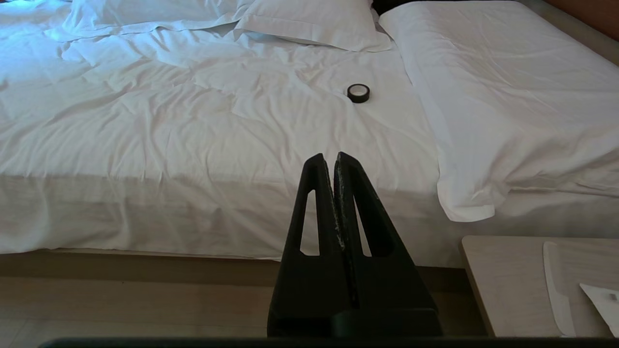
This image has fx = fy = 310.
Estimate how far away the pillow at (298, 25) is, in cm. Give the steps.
True size ~ 43.7 cm
Opposite edges: (237, 25), (374, 25)
Size in pixels = 374 - 237 = 137 px
Distance from the camera = focal length * true size / size in pixels = 310 * 43.7 / 137 = 98.9 cm
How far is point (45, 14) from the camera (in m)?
1.18
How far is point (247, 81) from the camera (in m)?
0.82
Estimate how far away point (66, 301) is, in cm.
100.2
